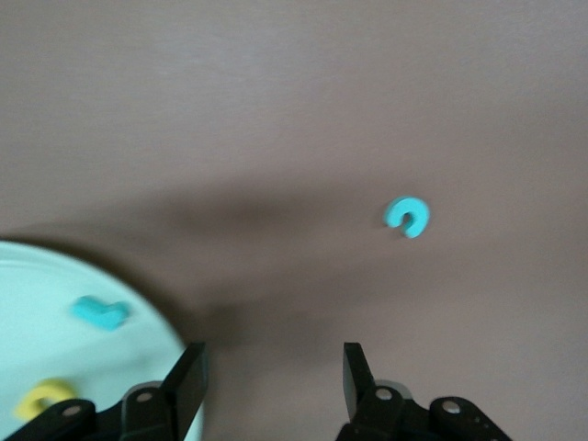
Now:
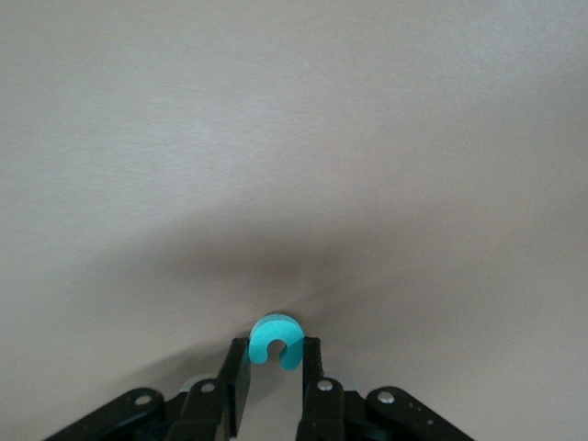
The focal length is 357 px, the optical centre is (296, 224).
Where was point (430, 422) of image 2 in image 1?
on the gripper
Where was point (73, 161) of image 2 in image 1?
[283, 21]
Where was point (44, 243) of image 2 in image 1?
[248, 88]
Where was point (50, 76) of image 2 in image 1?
out of view
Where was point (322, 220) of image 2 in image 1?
[459, 116]
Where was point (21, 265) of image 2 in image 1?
[228, 103]
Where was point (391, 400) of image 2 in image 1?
on the gripper
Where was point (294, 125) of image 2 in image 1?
[457, 30]
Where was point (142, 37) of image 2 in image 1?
out of view
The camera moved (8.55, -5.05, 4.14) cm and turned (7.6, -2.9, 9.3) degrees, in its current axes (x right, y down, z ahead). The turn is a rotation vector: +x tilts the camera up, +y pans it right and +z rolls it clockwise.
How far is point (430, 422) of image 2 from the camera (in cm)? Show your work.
Match in image 1: it moves with the camera, so can't triangulate
Depth by eye ≈ 9.8 cm
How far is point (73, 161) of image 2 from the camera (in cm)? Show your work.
Match in image 1: (283, 21)
Lens distortion: small
With the camera's turn undone = (283, 21) rotated by (-7.6, 2.9, -9.3) degrees = (274, 83)
Disparity in x = 274 - 73 = 201 px
Pixels from centre = 274 - 296 = -22 px
Depth = (focal length · move right - pixels from centre · move ahead) / disparity = (357 · 8.55 - (-22) · 4.14) / 201 = (3052.35 - (-91.08)) / 201 = 3143.43 / 201 = 15.6 cm
